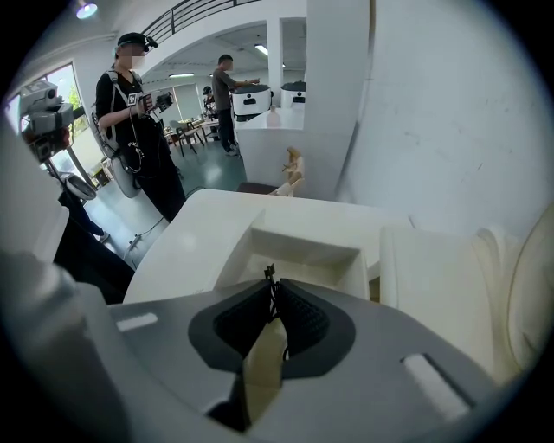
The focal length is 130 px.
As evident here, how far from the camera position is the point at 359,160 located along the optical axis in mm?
491

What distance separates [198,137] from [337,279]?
3.820 metres

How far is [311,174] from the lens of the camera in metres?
0.750

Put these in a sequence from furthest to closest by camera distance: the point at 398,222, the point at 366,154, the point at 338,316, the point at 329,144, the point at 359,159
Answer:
the point at 329,144
the point at 359,159
the point at 366,154
the point at 398,222
the point at 338,316

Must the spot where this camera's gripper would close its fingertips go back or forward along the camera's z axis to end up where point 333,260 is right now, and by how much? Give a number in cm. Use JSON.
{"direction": "forward", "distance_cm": 2.6}

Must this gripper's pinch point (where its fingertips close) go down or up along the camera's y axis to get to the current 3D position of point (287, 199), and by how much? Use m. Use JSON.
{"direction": "up", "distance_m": 0.088}

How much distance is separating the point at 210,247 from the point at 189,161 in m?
2.900

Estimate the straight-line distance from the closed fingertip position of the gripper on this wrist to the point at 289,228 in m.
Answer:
0.100

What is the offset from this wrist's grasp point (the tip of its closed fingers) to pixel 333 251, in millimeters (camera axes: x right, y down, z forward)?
(65, -19, 18)

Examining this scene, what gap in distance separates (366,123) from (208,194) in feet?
2.081

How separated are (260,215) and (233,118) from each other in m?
2.439

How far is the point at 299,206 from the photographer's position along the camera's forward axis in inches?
8.94

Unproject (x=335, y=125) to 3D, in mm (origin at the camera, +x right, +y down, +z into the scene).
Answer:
(278, -441, 509)

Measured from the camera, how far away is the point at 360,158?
48.2cm

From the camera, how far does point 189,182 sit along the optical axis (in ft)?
5.693

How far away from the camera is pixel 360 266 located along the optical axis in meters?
0.109

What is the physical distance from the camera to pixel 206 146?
2.690m

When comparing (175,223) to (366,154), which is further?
(366,154)

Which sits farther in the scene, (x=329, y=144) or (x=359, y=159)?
(x=329, y=144)

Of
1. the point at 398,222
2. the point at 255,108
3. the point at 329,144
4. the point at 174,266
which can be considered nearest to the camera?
the point at 174,266

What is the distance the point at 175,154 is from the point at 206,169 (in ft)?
5.454

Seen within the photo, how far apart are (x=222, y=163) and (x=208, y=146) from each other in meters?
1.235

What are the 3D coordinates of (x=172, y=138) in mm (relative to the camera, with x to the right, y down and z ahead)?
(-2862, -2220, 2700)

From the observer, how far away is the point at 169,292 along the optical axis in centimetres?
13.5

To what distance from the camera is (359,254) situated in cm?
11.7

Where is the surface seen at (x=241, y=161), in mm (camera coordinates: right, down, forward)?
(-572, -945, 2029)
